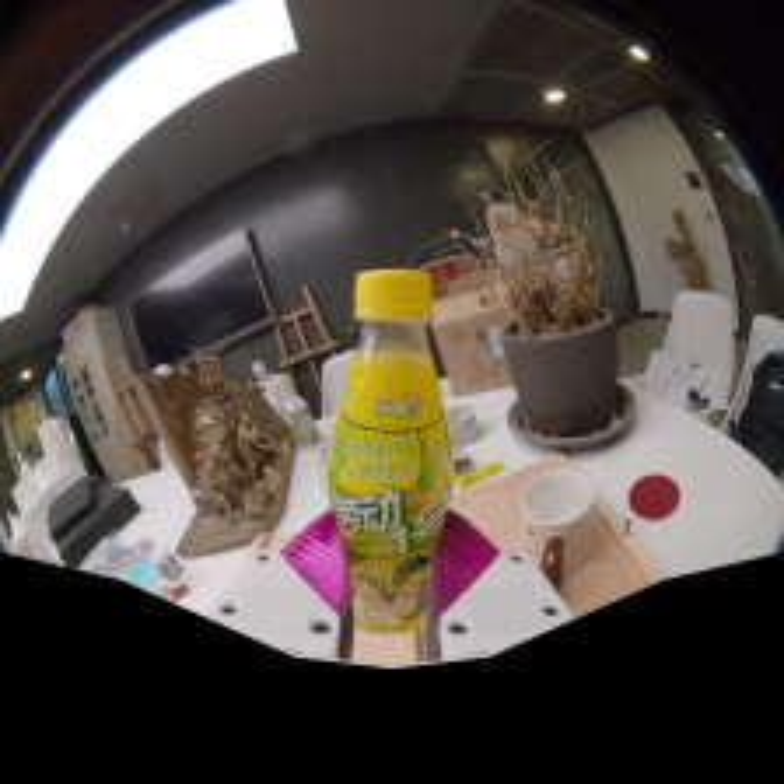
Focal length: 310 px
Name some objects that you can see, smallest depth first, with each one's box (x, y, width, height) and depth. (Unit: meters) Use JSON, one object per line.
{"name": "wooden tray", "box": [452, 452, 213, 164], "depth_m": 0.223}
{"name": "white mug", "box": [522, 469, 76, 105], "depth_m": 0.314}
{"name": "brown carved sculpture", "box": [178, 354, 120, 202], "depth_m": 0.666}
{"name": "cardboard box", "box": [430, 287, 88, 109], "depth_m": 0.786}
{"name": "white chair", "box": [322, 350, 35, 66], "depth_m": 1.851}
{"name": "black television", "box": [126, 231, 147, 140], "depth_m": 2.210}
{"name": "wooden easel", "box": [276, 284, 64, 108], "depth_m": 2.387}

